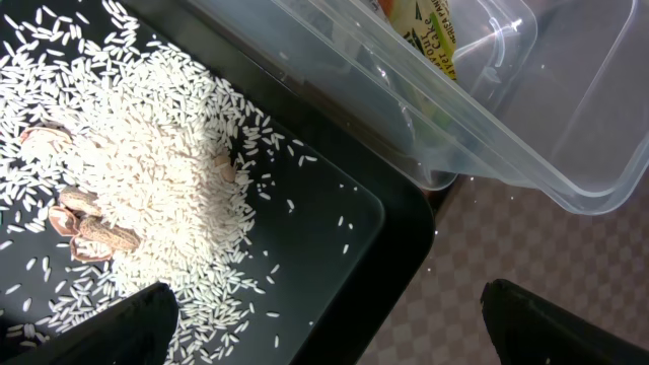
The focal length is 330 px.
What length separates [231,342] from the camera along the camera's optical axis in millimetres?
188

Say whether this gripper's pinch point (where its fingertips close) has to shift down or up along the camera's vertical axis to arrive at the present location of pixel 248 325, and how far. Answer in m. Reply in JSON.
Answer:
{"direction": "down", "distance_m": 0.049}

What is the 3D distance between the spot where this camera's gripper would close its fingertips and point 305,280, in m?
0.11

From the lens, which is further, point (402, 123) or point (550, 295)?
point (550, 295)

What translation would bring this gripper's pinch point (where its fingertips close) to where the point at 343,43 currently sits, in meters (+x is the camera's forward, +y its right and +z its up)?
(0.017, 0.006, 0.082)

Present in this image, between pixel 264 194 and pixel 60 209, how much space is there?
0.328 ft

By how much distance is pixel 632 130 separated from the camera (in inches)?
4.90

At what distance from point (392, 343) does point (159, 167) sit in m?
0.18

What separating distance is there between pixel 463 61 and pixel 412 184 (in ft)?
0.33

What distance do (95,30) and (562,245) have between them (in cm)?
32.8

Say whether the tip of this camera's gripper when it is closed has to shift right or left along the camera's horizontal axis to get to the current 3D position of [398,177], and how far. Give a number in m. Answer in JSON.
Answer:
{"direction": "right", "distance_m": 0.038}

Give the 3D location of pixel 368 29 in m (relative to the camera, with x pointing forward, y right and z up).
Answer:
(0.096, 0.012, 0.045)

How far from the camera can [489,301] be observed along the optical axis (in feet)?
0.30

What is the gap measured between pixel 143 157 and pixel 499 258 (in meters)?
0.23

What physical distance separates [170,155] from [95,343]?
0.12 m

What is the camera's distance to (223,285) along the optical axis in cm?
18.5

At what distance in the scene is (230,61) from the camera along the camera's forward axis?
0.549 ft

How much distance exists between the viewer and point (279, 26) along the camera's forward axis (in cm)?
13.3

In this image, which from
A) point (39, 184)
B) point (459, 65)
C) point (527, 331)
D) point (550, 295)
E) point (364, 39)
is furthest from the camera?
point (550, 295)

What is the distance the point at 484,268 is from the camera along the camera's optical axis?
0.23 metres

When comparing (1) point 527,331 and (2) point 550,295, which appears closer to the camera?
(1) point 527,331

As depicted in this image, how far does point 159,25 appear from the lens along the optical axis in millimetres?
166

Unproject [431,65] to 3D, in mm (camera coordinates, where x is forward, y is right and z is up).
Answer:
(99, 32, 36)

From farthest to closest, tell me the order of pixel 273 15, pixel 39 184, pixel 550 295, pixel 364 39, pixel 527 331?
1. pixel 550 295
2. pixel 39 184
3. pixel 273 15
4. pixel 364 39
5. pixel 527 331

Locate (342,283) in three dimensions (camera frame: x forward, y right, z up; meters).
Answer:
(0.204, 0.009, -0.062)

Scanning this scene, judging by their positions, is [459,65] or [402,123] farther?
[459,65]

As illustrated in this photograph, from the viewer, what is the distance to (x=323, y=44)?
12.7 centimetres
